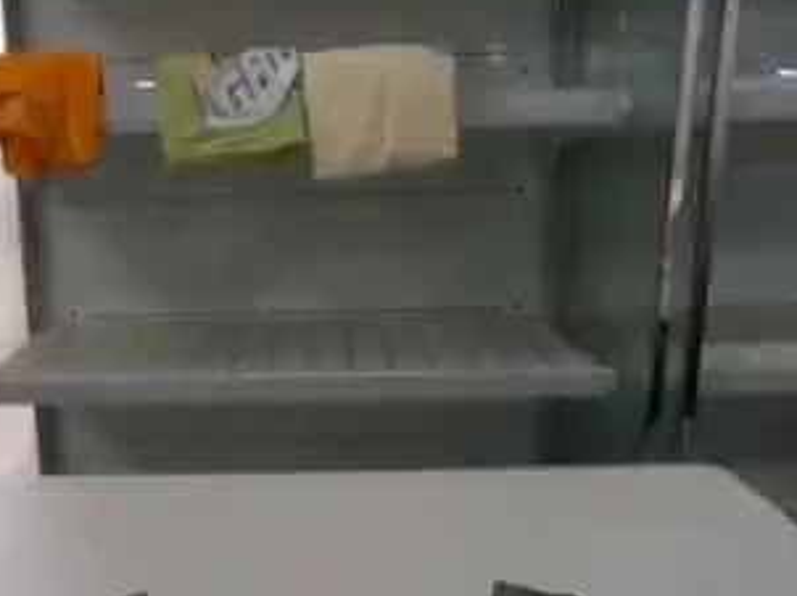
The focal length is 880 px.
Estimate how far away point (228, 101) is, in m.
1.110
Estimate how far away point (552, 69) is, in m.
1.445
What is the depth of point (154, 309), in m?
1.565
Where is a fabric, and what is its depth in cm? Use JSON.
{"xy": [381, 88], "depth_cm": 110.7}
